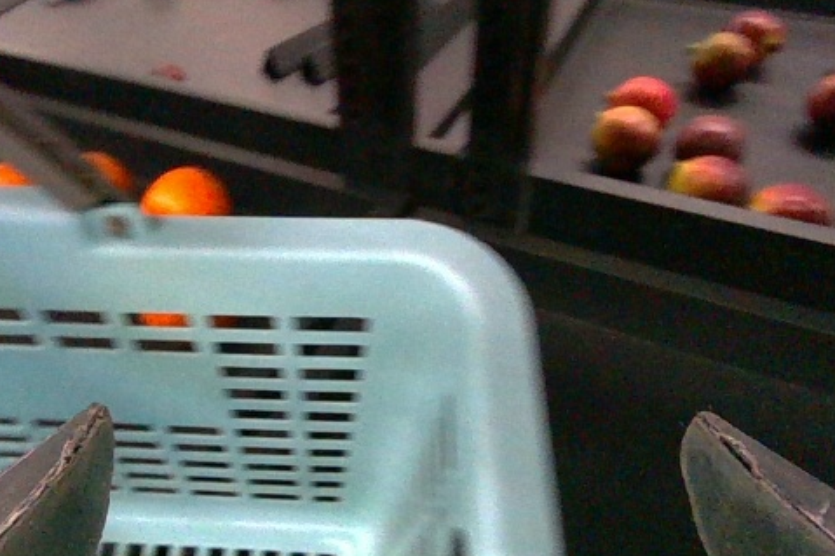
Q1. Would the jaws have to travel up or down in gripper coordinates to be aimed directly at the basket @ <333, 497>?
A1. down

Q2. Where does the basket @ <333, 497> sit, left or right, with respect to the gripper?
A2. left

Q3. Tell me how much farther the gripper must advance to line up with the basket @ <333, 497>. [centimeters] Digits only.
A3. 15.9

